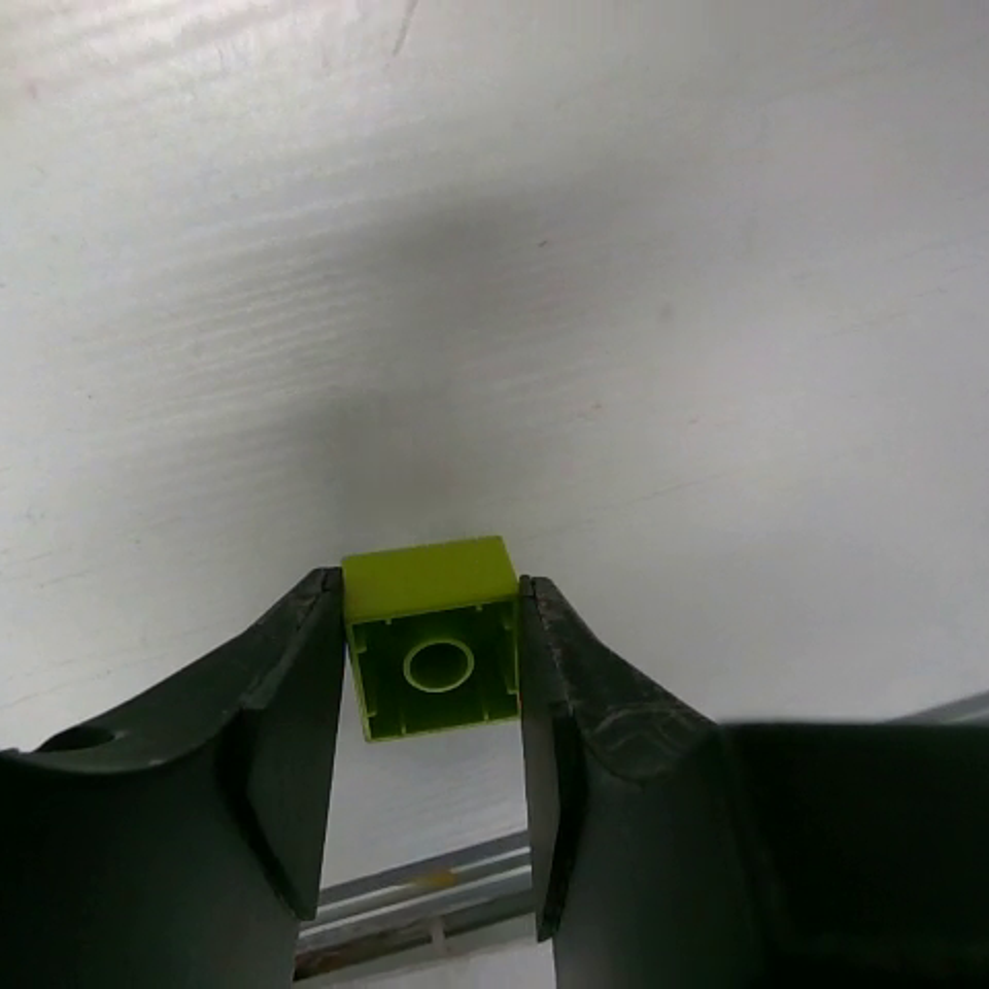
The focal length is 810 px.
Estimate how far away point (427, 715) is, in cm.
15.3
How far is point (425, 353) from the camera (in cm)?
16.2
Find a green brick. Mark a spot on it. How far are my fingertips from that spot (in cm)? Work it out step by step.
Where the fingertips would meet: at (433, 593), depth ≈ 14.9 cm
Green brick: at (429, 608), depth ≈ 14.1 cm
Ahead = object depth − fingertip depth = 14.1 − 14.9 = -0.8 cm
Right of the fingertips ≈ 0.0 cm
Down from the fingertips ≈ 0.2 cm
Straight-line distance = √(ahead² + right² + down²) = √((-0.8)² + 0.0² + 0.2²) = 0.8 cm
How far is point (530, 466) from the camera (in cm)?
17.6
